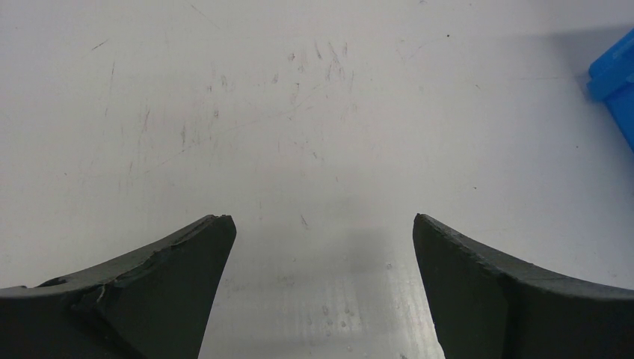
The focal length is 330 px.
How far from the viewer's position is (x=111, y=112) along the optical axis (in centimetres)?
23.9

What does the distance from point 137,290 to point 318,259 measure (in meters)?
0.14

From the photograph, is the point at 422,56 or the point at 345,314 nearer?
the point at 345,314

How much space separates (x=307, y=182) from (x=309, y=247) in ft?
0.15

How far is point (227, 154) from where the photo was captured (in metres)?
0.23

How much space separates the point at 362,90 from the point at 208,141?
0.12 m

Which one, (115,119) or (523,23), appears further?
(523,23)

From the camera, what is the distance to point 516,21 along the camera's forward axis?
275mm

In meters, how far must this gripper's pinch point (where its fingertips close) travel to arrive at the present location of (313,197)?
0.07

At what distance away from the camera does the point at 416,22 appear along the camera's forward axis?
0.27 meters

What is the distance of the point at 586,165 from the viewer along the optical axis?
0.758 feet

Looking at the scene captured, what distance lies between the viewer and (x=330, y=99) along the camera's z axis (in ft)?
0.81

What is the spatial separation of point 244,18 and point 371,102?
0.13 m

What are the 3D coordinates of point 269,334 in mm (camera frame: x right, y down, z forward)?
(-31, 90, 191)

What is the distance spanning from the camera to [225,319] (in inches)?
7.59

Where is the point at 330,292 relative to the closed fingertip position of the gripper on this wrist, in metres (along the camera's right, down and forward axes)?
(0.007, 0.049, 0.050)

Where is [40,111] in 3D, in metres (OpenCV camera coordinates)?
(-0.208, -0.053, 0.237)

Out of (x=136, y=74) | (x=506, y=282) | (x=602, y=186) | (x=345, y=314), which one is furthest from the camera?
(x=136, y=74)

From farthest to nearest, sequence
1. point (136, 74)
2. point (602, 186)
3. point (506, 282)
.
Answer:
point (136, 74)
point (602, 186)
point (506, 282)

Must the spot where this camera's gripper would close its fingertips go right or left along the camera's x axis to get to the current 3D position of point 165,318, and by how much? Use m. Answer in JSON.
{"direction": "left", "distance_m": 0.043}

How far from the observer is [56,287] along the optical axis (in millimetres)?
66

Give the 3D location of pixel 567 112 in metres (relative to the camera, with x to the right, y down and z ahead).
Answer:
(0.187, -0.054, 0.245)

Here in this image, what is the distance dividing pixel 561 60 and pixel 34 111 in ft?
1.35

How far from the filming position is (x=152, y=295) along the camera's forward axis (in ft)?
0.28

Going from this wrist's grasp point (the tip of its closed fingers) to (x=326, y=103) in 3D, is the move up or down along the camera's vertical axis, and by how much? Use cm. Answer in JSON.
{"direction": "up", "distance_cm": 7.8}

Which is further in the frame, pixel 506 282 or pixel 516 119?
pixel 516 119

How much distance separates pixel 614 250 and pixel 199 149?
287 mm
